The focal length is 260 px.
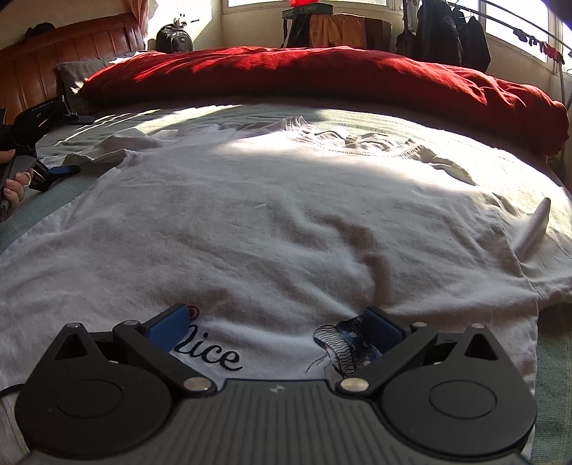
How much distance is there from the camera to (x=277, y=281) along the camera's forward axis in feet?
0.511

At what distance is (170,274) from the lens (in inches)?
6.51

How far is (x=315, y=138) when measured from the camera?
1.038 feet

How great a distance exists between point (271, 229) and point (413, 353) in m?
0.139

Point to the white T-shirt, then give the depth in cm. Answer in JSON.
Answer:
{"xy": [268, 222], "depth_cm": 19.7}

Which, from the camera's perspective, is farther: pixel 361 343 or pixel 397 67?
pixel 397 67

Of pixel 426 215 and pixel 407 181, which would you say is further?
pixel 407 181

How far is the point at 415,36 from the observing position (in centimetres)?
114.5

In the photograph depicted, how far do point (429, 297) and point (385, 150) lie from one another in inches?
8.53

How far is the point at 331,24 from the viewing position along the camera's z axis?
1.217 metres

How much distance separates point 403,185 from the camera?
231 mm

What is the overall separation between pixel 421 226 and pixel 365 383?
0.167 m

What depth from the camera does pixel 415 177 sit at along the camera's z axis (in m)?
0.249

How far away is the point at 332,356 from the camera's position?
120 millimetres

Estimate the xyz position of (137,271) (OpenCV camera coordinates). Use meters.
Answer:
(-0.098, 0.018, 0.169)

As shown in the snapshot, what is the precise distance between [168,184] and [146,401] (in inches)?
9.55

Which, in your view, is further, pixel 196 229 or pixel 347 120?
pixel 347 120

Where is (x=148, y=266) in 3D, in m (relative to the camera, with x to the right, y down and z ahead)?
(-0.090, 0.014, 0.172)
